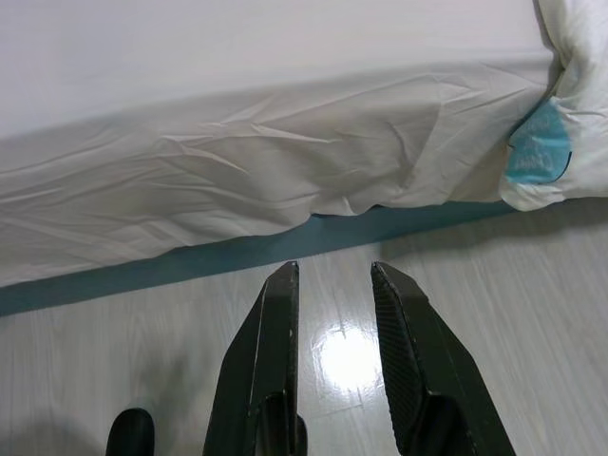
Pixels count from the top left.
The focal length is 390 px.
The camera is separated from the pale floor at pixel 493,313 by 28.5 inches.
The distance from the surface at 328,314 to the pale floor at pixel 493,313 is 12.3 inches.
Measured from the camera, the farther of the surface at 395,406 and the surface at 185,309 is the surface at 185,309.
The estimated depth of the surface at 434,188 from the camera is 19.8 inches.
The surface at 380,187 and the surface at 170,334 are 17.9 inches apart.
Checking the surface at 29,164 against the surface at 328,314, the farther from the camera turns out to be the surface at 328,314.
The surface at 170,334 appears at a camera distance of 26.5 inches.
Looking through the camera, the surface at 380,187 is about 18.6 inches away.
